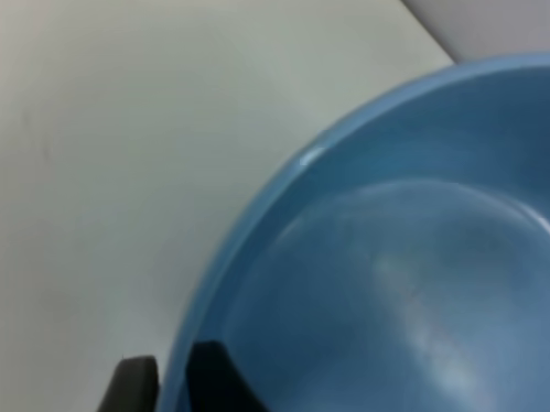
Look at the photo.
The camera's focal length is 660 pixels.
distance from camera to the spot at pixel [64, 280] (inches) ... 8
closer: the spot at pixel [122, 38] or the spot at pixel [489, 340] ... spot at pixel [489, 340]
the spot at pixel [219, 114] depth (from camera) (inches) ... 9
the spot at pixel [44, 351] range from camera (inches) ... 8
